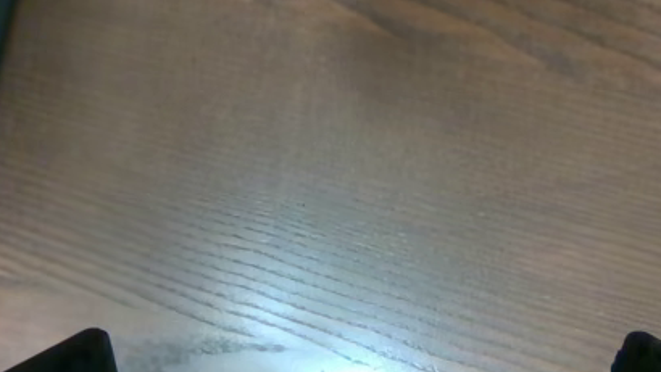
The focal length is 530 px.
Measured from the camera, the point at (237, 118) is 0.29 metres away.
In camera coordinates, the point at (54, 326) has a depth of 0.31 metres.
The point at (54, 326) and the point at (237, 118) are 0.16 metres apart.
The camera's distance to the point at (494, 305) comes out to 0.29 metres.
